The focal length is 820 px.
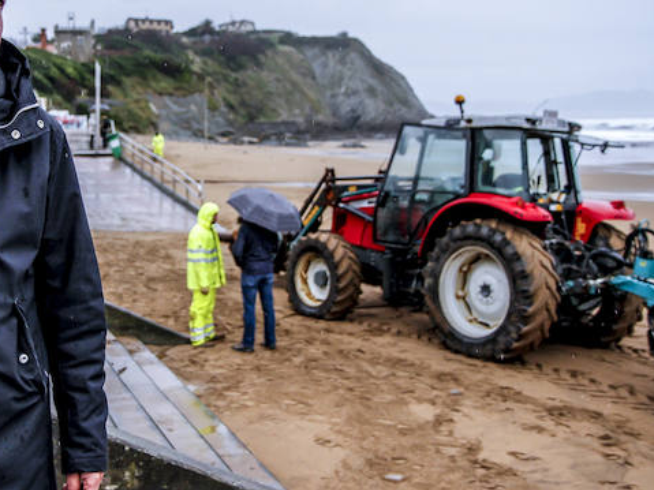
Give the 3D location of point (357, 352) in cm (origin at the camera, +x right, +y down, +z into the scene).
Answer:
(27, 99, 774)

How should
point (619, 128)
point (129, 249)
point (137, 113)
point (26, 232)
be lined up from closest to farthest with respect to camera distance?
point (26, 232), point (129, 249), point (137, 113), point (619, 128)

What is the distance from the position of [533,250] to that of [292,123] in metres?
72.7

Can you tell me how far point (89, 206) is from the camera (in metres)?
16.6

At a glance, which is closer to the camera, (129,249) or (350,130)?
(129,249)

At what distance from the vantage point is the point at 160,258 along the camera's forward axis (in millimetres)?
12272

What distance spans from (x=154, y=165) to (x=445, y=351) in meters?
15.3

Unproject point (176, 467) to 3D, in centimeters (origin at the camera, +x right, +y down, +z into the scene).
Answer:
(-63, 94, 348)

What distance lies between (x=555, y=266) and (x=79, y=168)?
54.7 ft

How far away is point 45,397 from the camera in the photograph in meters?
1.89

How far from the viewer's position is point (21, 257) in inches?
70.8

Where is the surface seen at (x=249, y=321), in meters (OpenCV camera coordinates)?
(-0.71, 0.70, 7.53)

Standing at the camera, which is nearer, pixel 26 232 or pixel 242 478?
pixel 26 232

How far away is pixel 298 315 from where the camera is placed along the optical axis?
362 inches

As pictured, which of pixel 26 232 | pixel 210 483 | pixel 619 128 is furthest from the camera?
pixel 619 128

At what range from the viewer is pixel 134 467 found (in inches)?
137

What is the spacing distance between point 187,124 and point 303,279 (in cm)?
5959

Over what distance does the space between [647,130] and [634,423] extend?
68125 mm

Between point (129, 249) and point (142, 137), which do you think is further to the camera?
point (142, 137)

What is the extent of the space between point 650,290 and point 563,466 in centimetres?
173

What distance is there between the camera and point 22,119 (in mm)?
1819

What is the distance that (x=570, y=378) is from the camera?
285 inches

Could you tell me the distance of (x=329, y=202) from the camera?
965 centimetres
